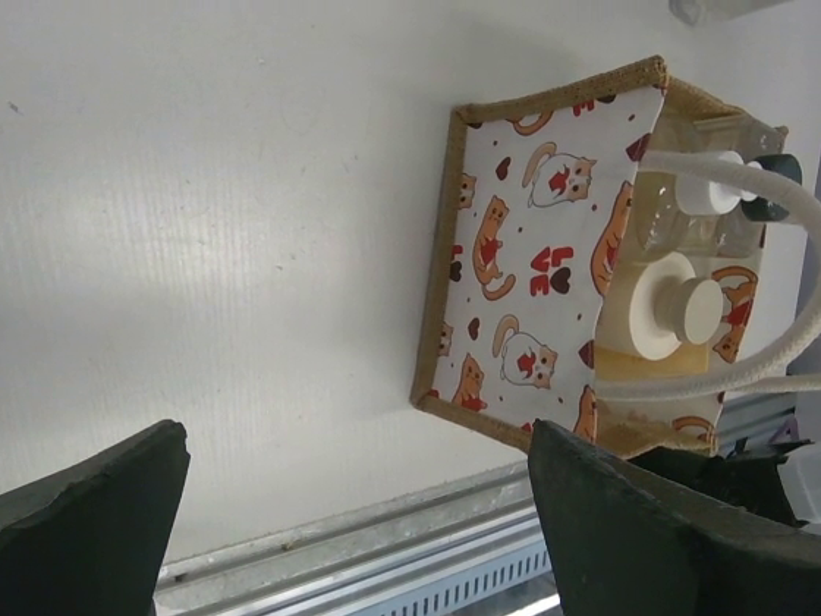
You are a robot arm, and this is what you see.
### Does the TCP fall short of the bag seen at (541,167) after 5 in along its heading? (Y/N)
Y.

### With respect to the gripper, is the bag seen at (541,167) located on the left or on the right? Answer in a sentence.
To center on the bag seen at (541,167), the arm must translate right.

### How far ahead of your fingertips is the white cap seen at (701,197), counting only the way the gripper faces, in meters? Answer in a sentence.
The approach-axis offset between the TCP and the white cap seen at (701,197) is 0.164 m.

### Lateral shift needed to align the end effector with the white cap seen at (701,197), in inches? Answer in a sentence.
The off-center distance of the white cap seen at (701,197) from the gripper centerline is 6.7 in right.

